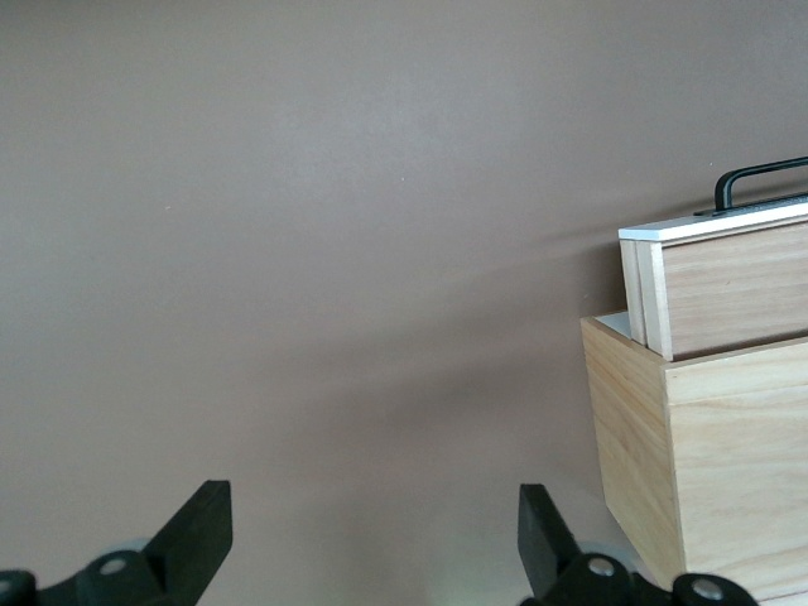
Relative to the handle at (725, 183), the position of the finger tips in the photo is lower.
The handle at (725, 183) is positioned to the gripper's right.
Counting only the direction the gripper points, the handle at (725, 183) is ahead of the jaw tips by 26 cm.
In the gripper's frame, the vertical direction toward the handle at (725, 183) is up.
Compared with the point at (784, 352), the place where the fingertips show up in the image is lower.
